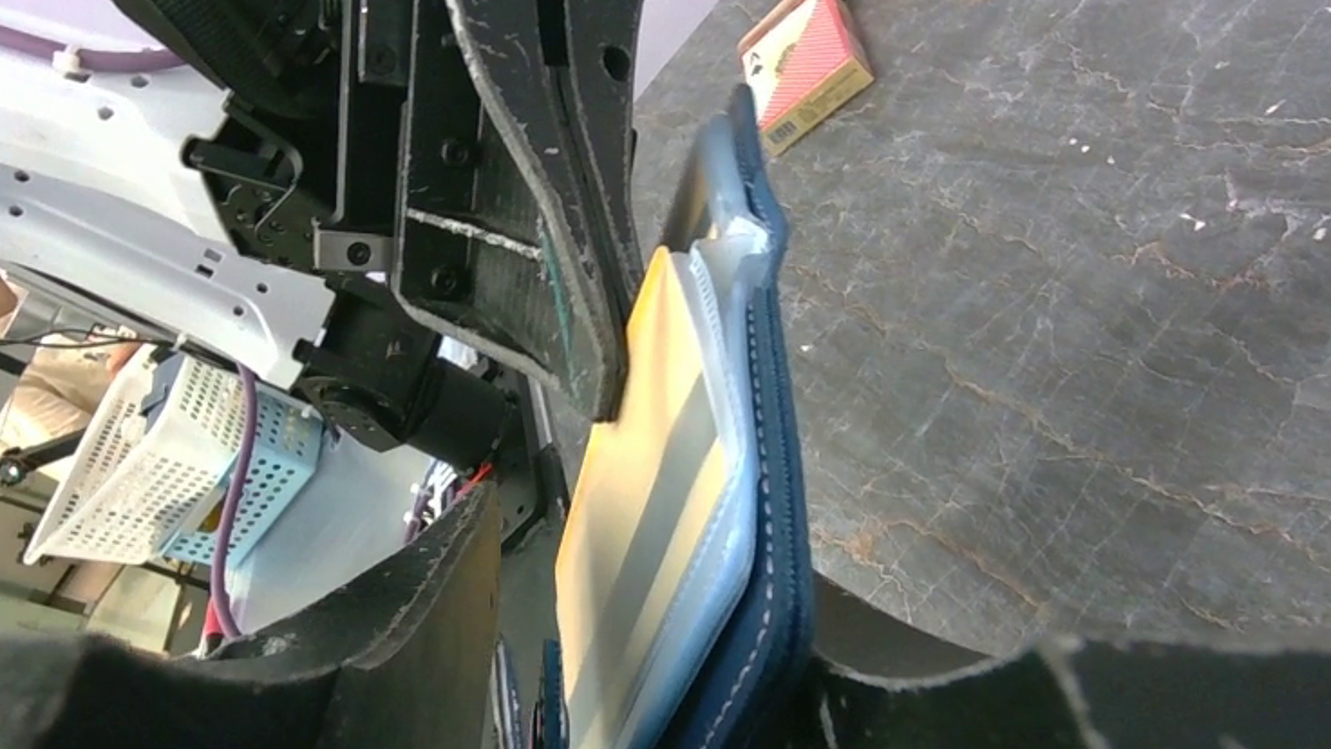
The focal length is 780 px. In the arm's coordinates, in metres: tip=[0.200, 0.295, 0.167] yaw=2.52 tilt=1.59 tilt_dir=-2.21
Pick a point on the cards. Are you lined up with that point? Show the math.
Cards: pixel (641, 462)
Spot straight below the gripper: (977, 707)
Gap right in the picture ≈ 0.025 m (measured in the arm's xy plane; from this camera angle, the point appears left of the landing spot)
Gap up in the picture ≈ -0.012 m (measured in the arm's xy plane; from this camera angle, the point appears above the landing spot)
Picture right, in the arm's axes = (cos(yaw), sin(yaw)) = (cos(2.52), sin(2.52)) = (-0.813, 0.582)
Picture up, in the arm's axes = (-sin(yaw), cos(yaw)) = (-0.582, -0.813)
Move = gap right × picture right + gap up × picture up = 0.025 × (-0.813, 0.582) + (-0.012) × (-0.582, -0.813) = (-0.013, 0.024) m
New position = tip + move = (0.200, 0.295) + (-0.013, 0.024) = (0.187, 0.319) m
Length of the move = √((-0.013)² + 0.024²) = 0.027 m
Lined up (within 0.02 m)? 0.027 ≥ 0.02, so no
